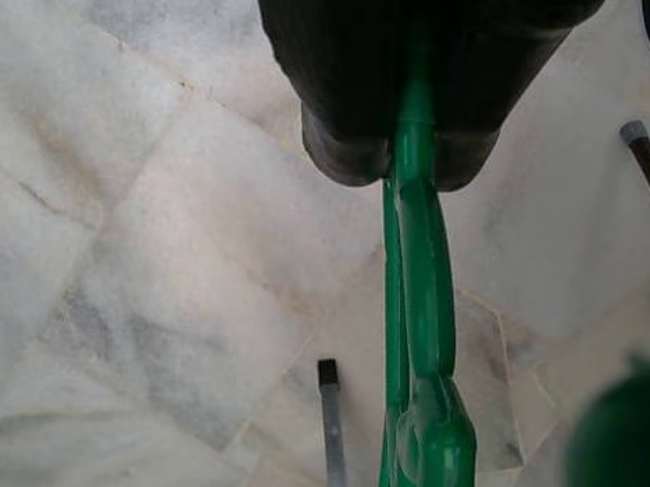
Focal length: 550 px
camera depth of the marble floor at <107, 249> - 25.7 inches.
the point at <335, 268> distance to camera - 25.0 inches.
depth to the point at <25, 81> - 24.8 inches.
the point at <145, 475> depth estimate - 27.1 inches.
the point at <631, 250> camera distance - 24.2 inches.
the point at <642, 182> distance to camera - 23.7 inches.
distance the marble floor at <107, 249> to the point at <335, 268> - 10.3 inches.
sensor-to-point at <74, 222> distance - 25.6 inches.
